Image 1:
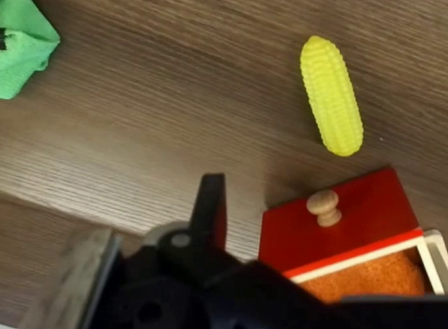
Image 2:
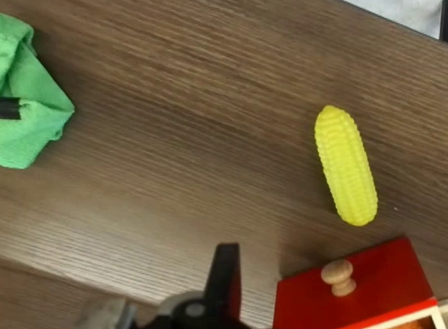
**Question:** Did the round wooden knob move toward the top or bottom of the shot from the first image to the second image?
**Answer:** bottom

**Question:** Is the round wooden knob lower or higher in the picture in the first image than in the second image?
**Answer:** higher

